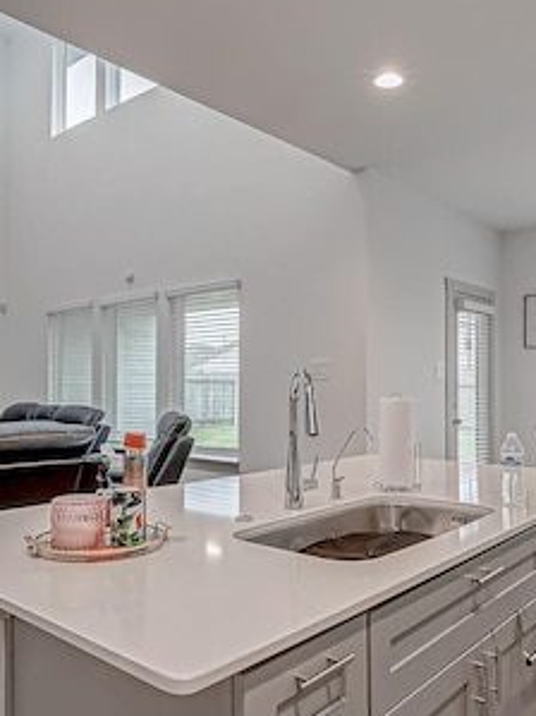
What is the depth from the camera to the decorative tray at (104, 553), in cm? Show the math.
Edges: (26, 549), (167, 541)
True span across the view ≈ 29.9 cm
Span in the image = √((167 - 26)² + (549 - 541)²) = 141 px
Focal length ≈ 660 px
Distance from the camera = focal length · true span / span in the image = 660 · 29.9 / 141 = 140.0 cm
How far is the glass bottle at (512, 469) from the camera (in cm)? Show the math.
Edges: (511, 431), (511, 505)
True span across the view ≈ 27.0 cm
Span in the image = 505 - 431 = 74 px
Distance from the camera = focal length · true span / span in the image = 660 · 27.0 / 74 = 240.8 cm
